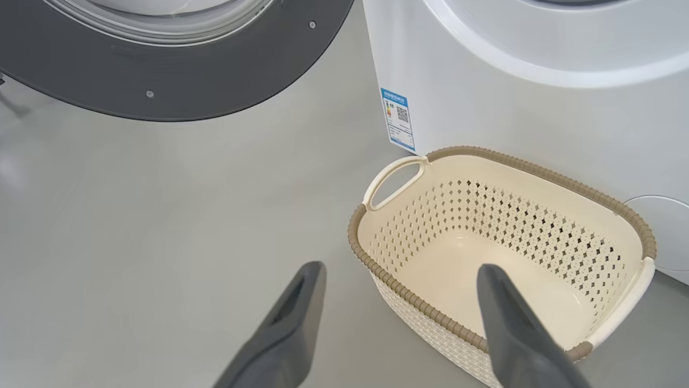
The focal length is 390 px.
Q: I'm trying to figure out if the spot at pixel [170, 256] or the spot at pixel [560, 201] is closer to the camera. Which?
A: That's the spot at pixel [560, 201].
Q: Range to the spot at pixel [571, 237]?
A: Roughly 40.5 centimetres from the viewpoint.
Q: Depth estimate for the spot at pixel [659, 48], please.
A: Looks like 30.0 centimetres.
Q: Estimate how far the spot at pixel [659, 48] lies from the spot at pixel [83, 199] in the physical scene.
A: About 95.9 centimetres apart.
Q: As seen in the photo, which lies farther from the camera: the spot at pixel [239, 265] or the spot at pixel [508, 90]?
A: The spot at pixel [239, 265] is further away.
